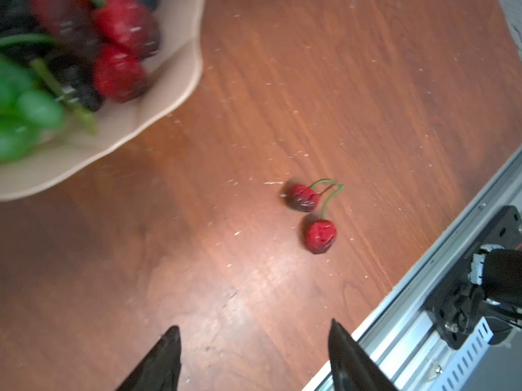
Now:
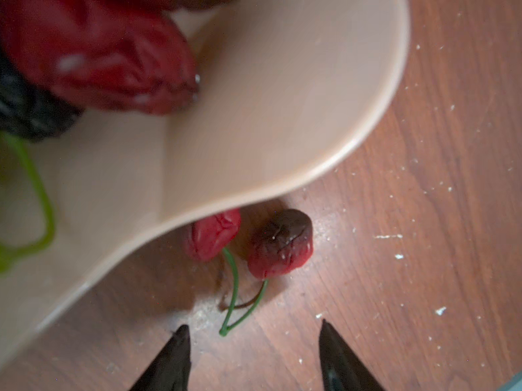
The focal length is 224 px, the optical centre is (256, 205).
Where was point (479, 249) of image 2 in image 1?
[337, 192]
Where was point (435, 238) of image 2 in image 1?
[305, 185]
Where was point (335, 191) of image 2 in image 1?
[235, 157]
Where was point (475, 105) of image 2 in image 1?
[309, 111]
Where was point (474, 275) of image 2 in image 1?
[338, 209]
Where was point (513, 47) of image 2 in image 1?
[322, 83]
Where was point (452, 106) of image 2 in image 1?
[296, 112]
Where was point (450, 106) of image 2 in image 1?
[294, 112]
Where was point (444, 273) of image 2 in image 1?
[317, 207]
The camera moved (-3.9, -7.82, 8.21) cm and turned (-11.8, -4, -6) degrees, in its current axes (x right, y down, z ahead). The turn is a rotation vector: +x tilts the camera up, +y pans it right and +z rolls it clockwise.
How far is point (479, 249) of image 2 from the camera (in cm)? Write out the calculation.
Match in image 1: (337, 192)
Lens distortion: small
Corrected for the turn = (337, 192) rotated by (11.8, 4, 6) degrees = (361, 154)
Disparity in x = 361 - 479 = -118 px
Pixels from centre = 361 - 256 = 105 px
Depth = (focal length · move right - pixels from centre · move ahead) / disparity = (224 · (-3.9) - 105 · 8.21) / (-118) = (-873.6 - 862.05) / (-118) = -1735.65 / (-118) = 14.7 cm
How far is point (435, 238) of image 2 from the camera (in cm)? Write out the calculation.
Match in image 1: (305, 185)
Lens distortion: small
Corrected for the turn = (305, 185) rotated by (11.8, 4, 6) degrees = (328, 143)
Disparity in x = 328 - 435 = -107 px
Pixels from centre = 328 - 256 = 72 px
Depth = (focal length · move right - pixels from centre · move ahead) / disparity = (224 · (-3.9) - 72 · 8.21) / (-107) = (-873.6 - 591.12) / (-107) = -1464.72 / (-107) = 13.7 cm
